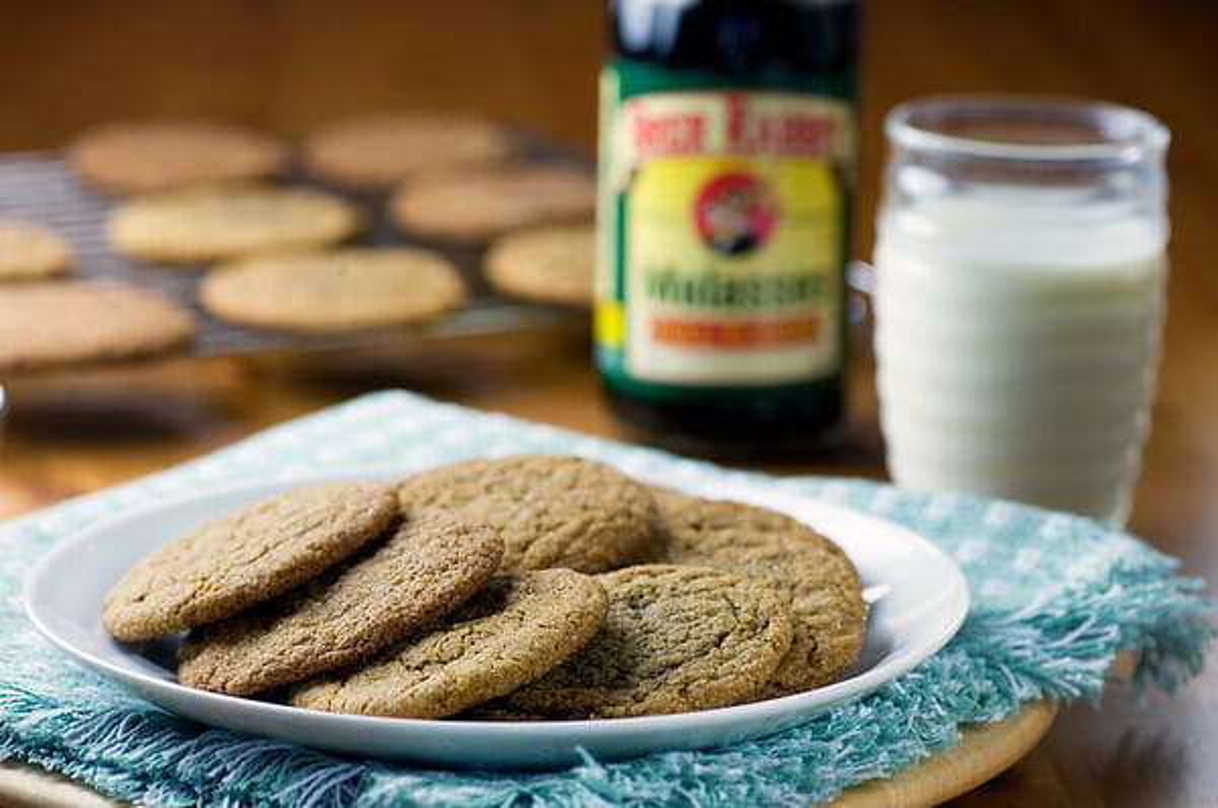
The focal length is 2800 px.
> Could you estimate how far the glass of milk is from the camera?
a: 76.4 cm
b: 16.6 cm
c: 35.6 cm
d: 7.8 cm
a
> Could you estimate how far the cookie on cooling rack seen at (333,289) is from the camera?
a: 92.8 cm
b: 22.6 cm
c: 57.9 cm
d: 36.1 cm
a
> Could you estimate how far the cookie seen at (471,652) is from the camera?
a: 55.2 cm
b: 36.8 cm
a
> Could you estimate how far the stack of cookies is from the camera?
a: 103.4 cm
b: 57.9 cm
b
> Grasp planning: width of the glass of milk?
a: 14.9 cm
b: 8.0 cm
b
